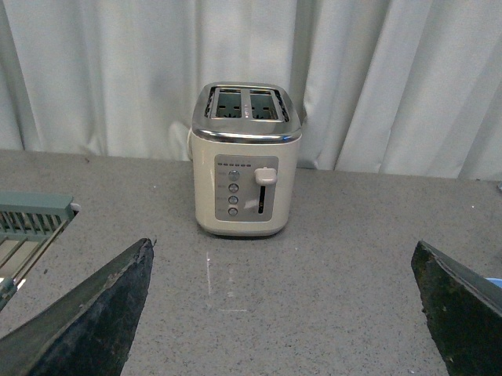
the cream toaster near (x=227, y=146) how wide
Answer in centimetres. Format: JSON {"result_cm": 14.2}
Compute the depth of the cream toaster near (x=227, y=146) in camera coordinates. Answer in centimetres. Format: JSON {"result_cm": 40.1}
